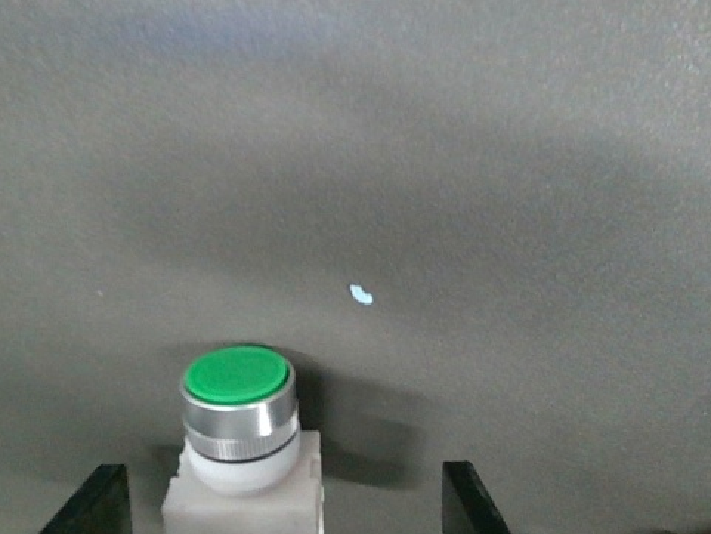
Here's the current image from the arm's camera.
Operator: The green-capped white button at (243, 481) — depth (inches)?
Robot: 5.2 in
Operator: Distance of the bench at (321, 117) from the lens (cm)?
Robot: 12.9 cm
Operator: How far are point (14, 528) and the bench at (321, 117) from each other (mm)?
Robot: 156 mm
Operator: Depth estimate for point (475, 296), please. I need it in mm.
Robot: 145 mm
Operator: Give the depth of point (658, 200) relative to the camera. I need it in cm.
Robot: 13.8 cm
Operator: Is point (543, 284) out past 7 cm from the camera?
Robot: yes
